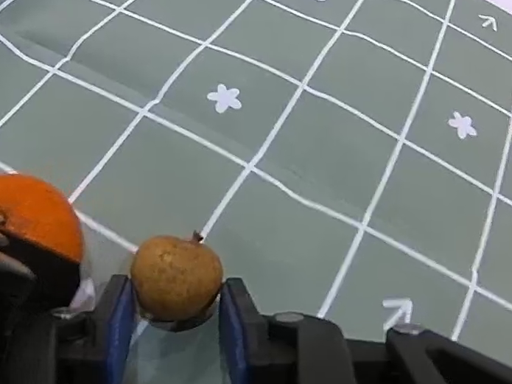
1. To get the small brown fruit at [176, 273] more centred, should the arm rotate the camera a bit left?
yes
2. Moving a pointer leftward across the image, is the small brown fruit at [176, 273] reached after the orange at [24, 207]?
no
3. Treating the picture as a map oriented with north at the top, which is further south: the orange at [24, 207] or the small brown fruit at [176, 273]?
the small brown fruit
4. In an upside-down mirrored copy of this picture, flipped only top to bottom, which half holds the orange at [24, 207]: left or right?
left
